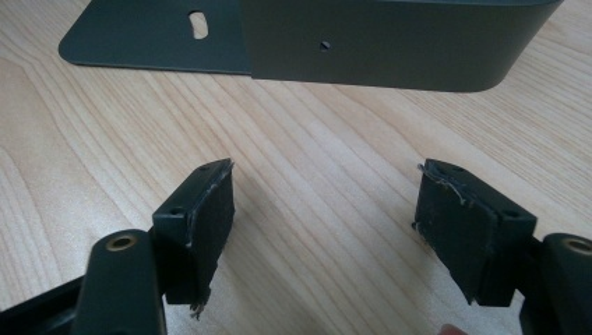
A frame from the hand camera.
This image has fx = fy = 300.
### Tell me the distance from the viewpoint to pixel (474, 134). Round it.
12 cm

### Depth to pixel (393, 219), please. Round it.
11 cm

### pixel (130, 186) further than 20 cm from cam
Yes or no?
no

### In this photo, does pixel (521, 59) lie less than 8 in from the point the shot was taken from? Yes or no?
yes

